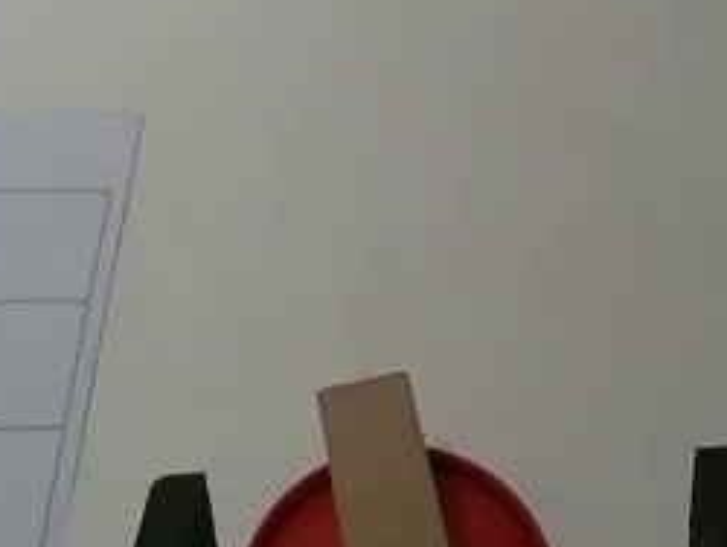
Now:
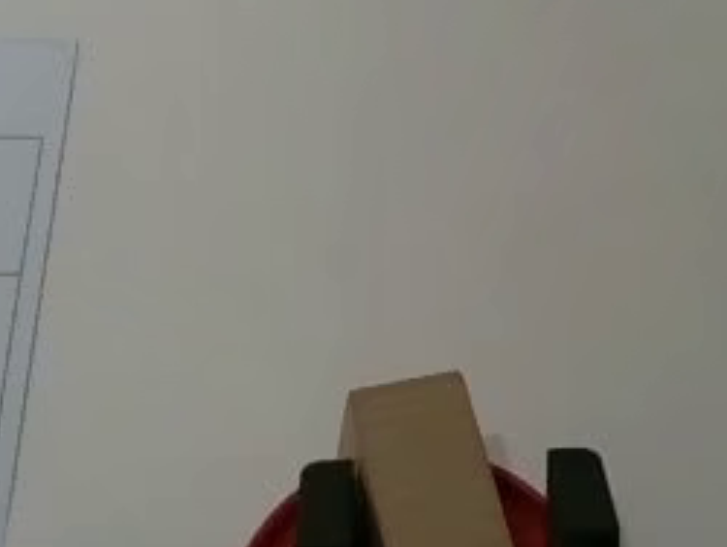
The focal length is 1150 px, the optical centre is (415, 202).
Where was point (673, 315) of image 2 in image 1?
[633, 345]
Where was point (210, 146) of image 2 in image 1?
[249, 200]
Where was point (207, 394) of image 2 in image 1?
[240, 401]
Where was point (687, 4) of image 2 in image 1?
[654, 89]
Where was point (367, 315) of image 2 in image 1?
[376, 340]
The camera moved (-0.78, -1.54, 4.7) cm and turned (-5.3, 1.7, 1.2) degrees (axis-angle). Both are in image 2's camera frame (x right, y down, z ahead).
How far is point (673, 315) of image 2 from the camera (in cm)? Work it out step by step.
Match in image 1: (633, 345)
Lens distortion: small
With the camera's turn undone = (633, 345) rotated by (5.3, -1.7, -1.2) degrees = (598, 233)
Disparity in y = 233 − 315 = -82 px
Pixels from centre = 233 − 202 = 31 px
Depth = (focal length × move down − pixels from centre × move ahead) ÷ disparity = (1150 × (-1.54) − 31 × 4.7) ÷ (-82) = (-1771 − 145.7) ÷ (-82) = -1916.7 ÷ (-82) = 23.4 cm
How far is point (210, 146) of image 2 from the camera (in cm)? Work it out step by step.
Match in image 1: (249, 200)
Lens distortion: small
With the camera's turn undone = (249, 200) rotated by (5.3, -1.7, -1.2) degrees = (212, 97)
Disparity in y = 97 − 146 = -49 px
Pixels from centre = 97 − 202 = -105 px
Depth = (focal length × move down − pixels from centre × move ahead) ÷ disparity = (1150 × (-1.54) − (-105) × 4.7) ÷ (-49) = (-1771 − (-493.5)) ÷ (-49) = -1277.5 ÷ (-49) = 26.1 cm
